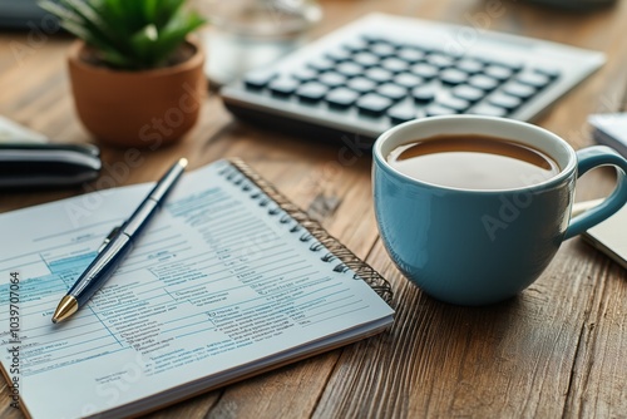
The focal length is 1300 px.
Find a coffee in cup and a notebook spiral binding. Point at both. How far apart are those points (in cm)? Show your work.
Coffee in cup: pixel (472, 162), depth ≈ 60.2 cm
Notebook spiral binding: pixel (309, 230), depth ≈ 64.7 cm
Difference in the image plane ≈ 8.2 cm
Depth difference = 64.7 − 60.2 = 4.5 cm
Distance = √(difference in the image plane² + depth difference²) = √(8.2² + 4.5²) = 9.4 cm
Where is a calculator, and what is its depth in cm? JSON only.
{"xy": [405, 78], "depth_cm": 79.8}
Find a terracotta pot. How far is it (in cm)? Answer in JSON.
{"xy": [137, 99], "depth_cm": 73.9}
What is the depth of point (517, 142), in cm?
61.0
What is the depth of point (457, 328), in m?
0.592
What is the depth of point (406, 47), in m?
0.855
